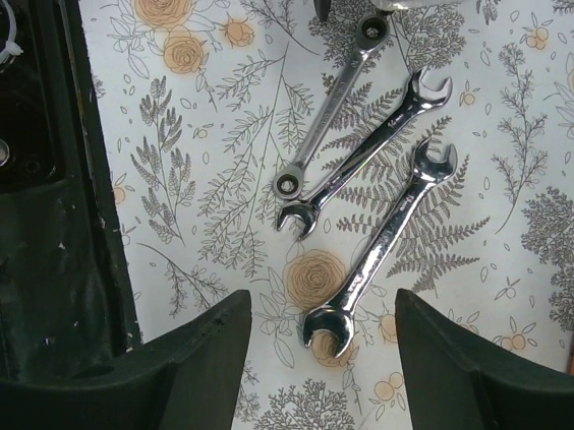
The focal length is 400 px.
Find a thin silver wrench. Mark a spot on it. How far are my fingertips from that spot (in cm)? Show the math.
Where the fingertips would meet: at (322, 299), depth ≈ 14.9 cm
Thin silver wrench: at (421, 99), depth ≈ 26.3 cm
Ahead = object depth - fingertip depth = 26.3 - 14.9 = 11.4 cm
Right of the fingertips ≈ 6.5 cm
Down from the fingertips ≈ -11.8 cm
Total distance = sqrt(ahead^2 + right^2 + down^2) = sqrt(11.4^2 + 6.5^2 + (-11.8)^2) = 17.6 cm
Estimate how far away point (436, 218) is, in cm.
25.9
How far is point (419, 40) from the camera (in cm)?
27.0
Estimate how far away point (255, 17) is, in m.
0.267
